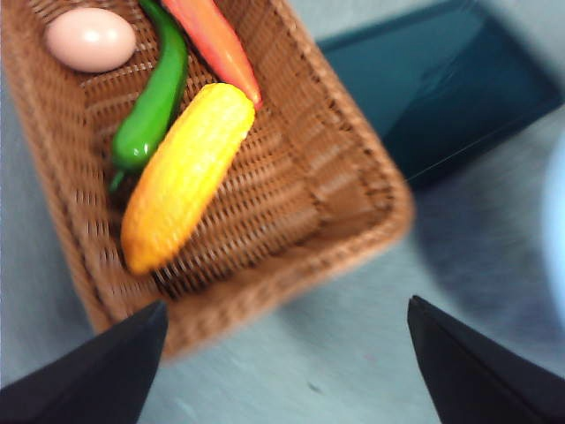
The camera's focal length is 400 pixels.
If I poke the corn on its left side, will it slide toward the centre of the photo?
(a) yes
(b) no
(a)
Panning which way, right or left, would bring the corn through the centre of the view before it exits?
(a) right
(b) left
(b)
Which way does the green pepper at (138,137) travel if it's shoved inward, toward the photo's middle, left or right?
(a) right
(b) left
(a)
